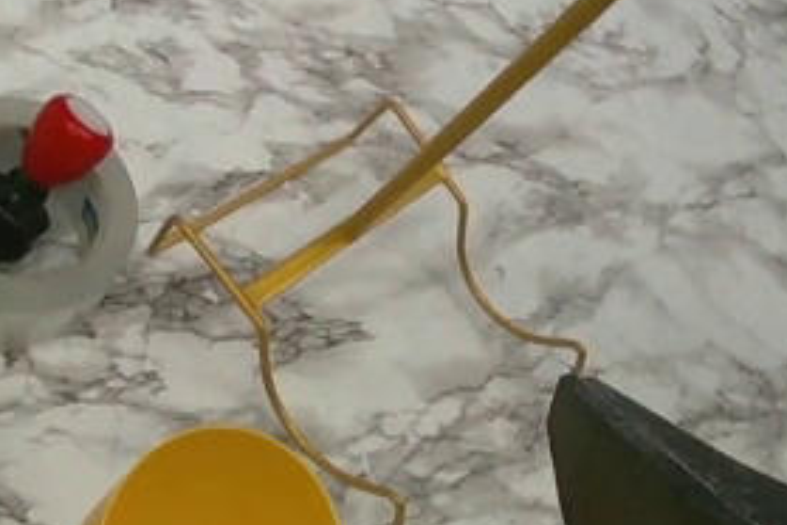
Query: In a Cartesian frame with y pointing up over the image, would subtracting the y of the red knob from the y of the tape roll give a positive or negative number?
Result: negative
Query: If the centre marker had to be moved to sit on the red knob, should the marker go right or left?
Result: left
Query: If the red knob were nudged toward the picture's centre line, which way would it travel, left or right?
Result: right
